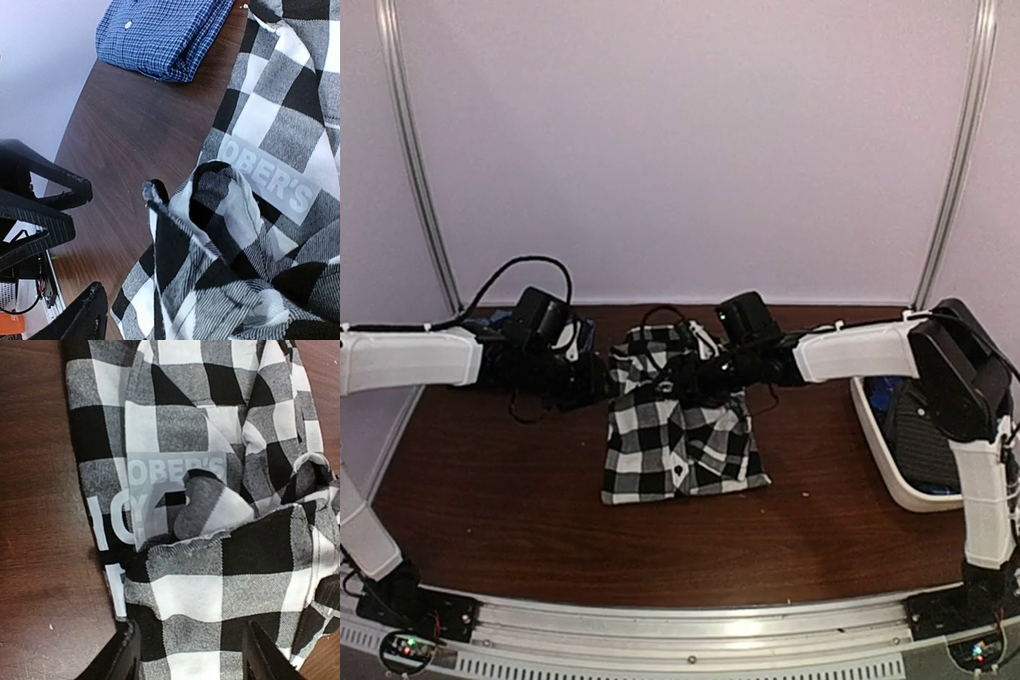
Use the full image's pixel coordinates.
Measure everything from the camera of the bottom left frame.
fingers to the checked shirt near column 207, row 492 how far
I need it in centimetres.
8.8 centimetres.
